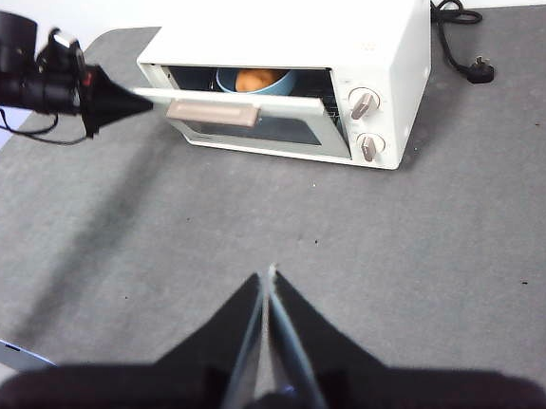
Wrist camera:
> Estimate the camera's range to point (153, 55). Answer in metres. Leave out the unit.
0.589
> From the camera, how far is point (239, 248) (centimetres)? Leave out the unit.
61.7
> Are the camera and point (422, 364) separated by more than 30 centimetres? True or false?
true
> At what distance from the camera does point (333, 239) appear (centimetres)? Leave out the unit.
58.2
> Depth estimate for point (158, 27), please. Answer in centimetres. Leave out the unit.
105.1
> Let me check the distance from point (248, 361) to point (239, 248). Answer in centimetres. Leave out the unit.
52.4
